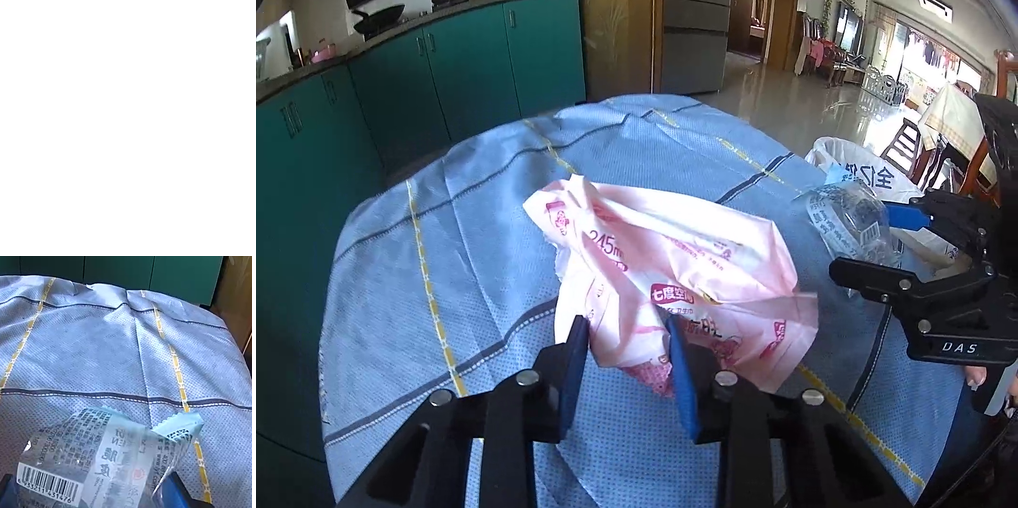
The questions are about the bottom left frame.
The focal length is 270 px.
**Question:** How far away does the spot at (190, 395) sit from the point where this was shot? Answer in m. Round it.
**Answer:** That's 0.23 m.

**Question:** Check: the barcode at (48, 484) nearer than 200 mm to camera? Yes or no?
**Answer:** Yes

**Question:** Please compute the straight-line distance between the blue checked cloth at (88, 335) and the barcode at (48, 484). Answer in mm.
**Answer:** 214 mm or so.

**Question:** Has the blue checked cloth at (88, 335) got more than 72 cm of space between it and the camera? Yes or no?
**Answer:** No

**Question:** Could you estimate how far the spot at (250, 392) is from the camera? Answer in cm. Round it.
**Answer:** Around 26 cm.

